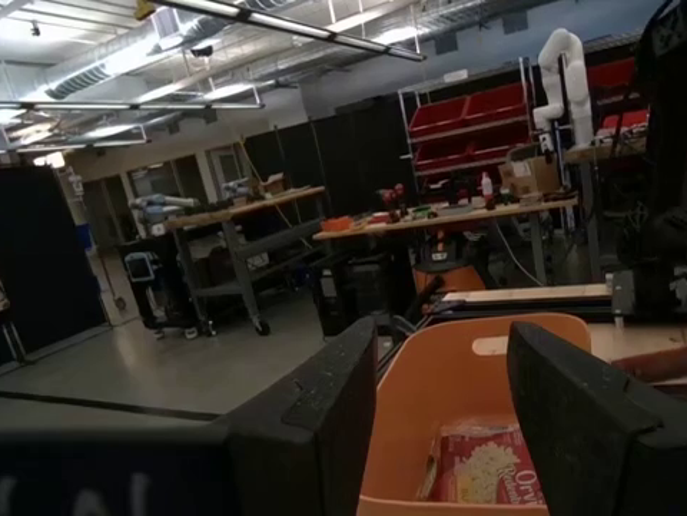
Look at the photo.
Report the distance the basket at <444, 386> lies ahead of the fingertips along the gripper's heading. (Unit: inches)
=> 13.4 inches
